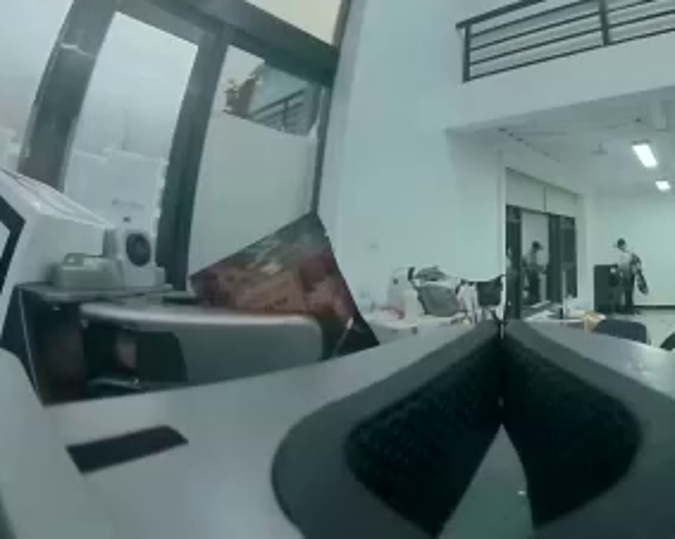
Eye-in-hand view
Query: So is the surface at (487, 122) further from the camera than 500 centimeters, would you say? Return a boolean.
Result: False
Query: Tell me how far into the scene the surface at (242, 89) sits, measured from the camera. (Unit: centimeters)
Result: 251.3 centimeters or so.
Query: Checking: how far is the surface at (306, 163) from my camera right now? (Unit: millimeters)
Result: Depth: 2892 millimeters.
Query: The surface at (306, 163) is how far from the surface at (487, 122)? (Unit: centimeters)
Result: 163.2 centimeters
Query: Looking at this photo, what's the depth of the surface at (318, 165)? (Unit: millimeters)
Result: About 2889 millimeters from the camera.
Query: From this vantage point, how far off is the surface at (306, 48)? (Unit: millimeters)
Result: That's 2633 millimeters.
